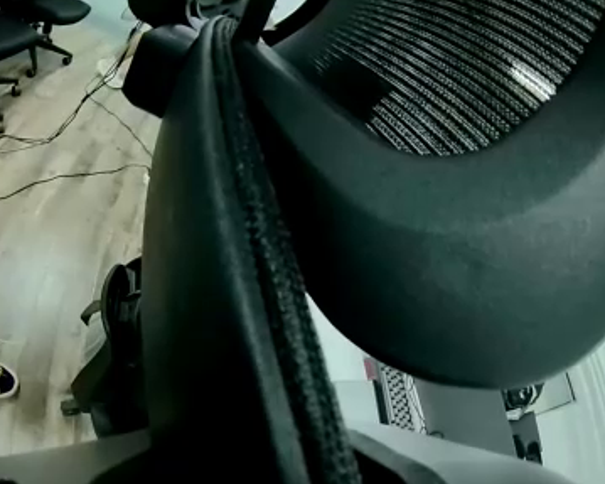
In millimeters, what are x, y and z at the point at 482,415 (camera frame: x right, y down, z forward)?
(553, 483, 573)

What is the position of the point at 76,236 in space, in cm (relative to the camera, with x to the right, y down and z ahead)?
(-95.1, -5.7, 85.2)

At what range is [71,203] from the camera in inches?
35.69

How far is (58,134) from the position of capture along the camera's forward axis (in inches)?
40.10

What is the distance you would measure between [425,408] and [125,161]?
1.85 metres

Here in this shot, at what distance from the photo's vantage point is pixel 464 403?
624 mm

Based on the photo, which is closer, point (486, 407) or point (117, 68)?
point (486, 407)

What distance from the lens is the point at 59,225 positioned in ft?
2.68

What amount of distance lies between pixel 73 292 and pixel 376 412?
3.567 feet

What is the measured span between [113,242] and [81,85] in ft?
4.59

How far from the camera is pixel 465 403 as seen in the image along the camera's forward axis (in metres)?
0.62

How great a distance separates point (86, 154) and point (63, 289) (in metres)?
0.82

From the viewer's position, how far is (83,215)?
92.8cm

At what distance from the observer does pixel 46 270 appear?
0.69 metres

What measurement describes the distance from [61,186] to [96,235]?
1.078ft

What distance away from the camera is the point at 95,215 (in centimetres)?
97.2

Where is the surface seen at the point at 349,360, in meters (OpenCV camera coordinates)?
(0.112, 0.262, 0.534)

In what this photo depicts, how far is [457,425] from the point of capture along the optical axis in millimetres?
590

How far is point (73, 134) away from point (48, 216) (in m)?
0.63
